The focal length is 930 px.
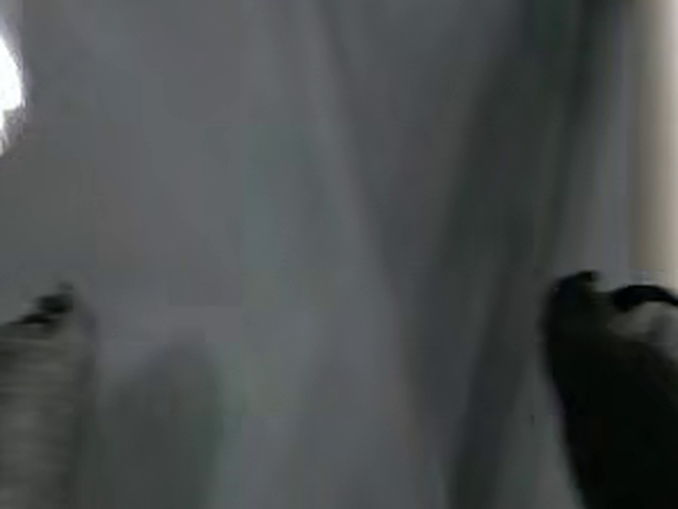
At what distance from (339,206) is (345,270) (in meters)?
0.013

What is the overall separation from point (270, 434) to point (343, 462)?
15mm

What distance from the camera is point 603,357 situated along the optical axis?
89mm

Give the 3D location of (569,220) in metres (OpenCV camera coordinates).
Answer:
(0.049, -0.008, 0.205)

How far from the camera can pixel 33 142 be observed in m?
0.154

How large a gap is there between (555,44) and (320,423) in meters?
0.108

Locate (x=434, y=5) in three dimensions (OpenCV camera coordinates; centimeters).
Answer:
(2.1, -5.5, 20.4)

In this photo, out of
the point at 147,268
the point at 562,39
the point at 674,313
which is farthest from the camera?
the point at 562,39

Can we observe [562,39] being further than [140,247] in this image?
Yes

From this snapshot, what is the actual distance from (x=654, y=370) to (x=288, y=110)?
0.111 m

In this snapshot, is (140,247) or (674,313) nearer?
(674,313)

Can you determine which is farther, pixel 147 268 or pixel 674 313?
pixel 147 268

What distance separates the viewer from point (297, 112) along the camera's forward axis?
0.181m

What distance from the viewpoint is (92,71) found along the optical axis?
0.162m

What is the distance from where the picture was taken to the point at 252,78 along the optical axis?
178 millimetres

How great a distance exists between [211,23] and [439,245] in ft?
0.206

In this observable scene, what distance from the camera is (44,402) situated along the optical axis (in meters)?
0.079

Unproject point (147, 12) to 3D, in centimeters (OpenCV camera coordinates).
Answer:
(-3.6, -4.6, 17.1)

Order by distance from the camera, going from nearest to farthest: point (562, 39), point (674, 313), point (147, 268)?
point (674, 313) < point (147, 268) < point (562, 39)

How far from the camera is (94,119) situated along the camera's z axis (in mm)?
160

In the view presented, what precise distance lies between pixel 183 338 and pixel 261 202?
3.1cm

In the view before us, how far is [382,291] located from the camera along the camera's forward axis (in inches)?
7.04

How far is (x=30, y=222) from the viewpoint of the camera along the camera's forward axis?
150mm
